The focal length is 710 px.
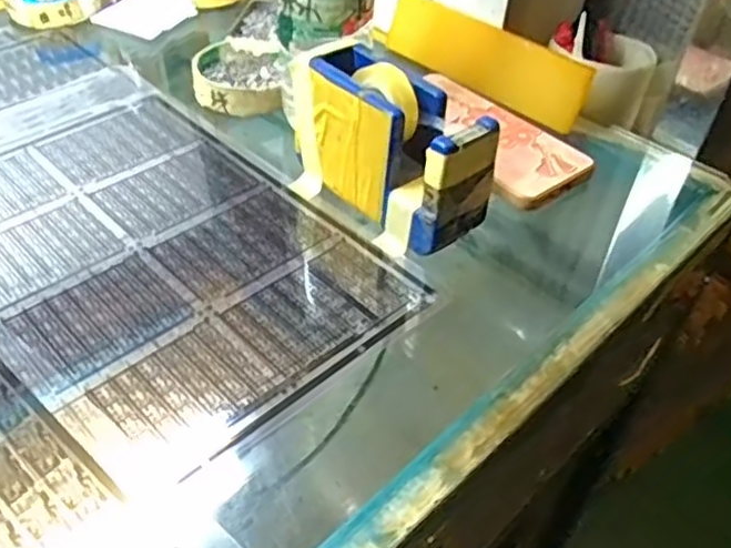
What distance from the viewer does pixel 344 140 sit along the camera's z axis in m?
0.437

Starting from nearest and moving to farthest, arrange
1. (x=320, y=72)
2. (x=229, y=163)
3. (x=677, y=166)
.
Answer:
1. (x=320, y=72)
2. (x=229, y=163)
3. (x=677, y=166)

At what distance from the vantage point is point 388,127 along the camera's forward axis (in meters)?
0.402

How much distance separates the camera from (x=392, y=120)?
1.310 feet

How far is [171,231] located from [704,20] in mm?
390

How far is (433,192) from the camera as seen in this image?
396 millimetres

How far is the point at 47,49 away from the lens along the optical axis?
61.0cm

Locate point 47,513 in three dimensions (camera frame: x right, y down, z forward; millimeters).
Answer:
(-133, 100, 291)

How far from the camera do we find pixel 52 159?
487 millimetres

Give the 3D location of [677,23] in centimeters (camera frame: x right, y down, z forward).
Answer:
(24.9, -20.0, 58.3)

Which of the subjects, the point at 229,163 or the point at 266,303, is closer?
the point at 266,303

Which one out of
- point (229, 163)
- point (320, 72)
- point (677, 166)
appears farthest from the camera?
point (677, 166)

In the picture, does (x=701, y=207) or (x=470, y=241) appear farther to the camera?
(x=470, y=241)

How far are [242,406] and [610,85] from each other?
408mm

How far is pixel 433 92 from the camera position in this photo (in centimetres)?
41.8

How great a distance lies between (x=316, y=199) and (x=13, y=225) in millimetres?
189

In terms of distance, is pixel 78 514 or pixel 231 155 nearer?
pixel 78 514

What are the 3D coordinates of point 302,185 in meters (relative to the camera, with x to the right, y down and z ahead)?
(-0.043, -0.059, 0.479)

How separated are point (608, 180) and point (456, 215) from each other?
311 mm

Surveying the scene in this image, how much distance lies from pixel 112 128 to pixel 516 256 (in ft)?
1.283

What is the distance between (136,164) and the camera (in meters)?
0.488

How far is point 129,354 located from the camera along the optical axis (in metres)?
0.362

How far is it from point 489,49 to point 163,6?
0.315 meters
